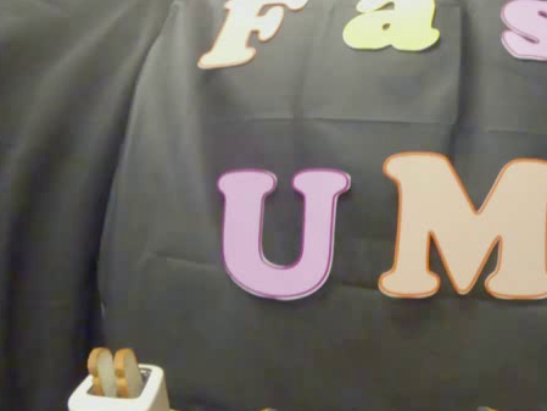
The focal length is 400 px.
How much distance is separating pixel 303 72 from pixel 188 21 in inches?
20.31

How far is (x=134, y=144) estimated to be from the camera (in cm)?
105.1

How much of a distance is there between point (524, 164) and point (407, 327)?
1.394 feet

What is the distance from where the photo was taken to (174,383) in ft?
2.78

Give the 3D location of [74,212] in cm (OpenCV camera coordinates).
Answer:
(-53.7, 0.2, 97.4)

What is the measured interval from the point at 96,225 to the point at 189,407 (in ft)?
1.89

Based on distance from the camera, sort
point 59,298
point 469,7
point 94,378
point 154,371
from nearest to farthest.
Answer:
point 94,378
point 154,371
point 469,7
point 59,298

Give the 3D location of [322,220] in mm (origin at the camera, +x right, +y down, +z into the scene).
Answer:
(95, 32, 779)

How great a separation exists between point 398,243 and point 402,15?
656mm

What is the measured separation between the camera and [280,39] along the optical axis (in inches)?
37.87

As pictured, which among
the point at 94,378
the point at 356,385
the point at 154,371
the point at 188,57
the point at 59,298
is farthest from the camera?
the point at 188,57

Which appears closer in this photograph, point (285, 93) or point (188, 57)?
point (285, 93)

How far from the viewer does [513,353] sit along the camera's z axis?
0.57m

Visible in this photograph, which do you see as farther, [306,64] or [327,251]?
[306,64]

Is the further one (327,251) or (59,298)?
(59,298)

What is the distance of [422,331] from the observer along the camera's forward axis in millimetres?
652

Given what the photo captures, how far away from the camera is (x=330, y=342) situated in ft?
2.36

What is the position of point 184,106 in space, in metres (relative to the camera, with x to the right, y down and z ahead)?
(-0.244, -0.295, 1.009)

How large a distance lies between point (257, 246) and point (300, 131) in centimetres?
29.5

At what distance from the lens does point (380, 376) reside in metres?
0.67

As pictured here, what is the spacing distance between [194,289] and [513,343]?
672 millimetres

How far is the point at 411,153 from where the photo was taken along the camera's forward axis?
2.441 ft

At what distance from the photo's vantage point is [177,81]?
104.6 centimetres
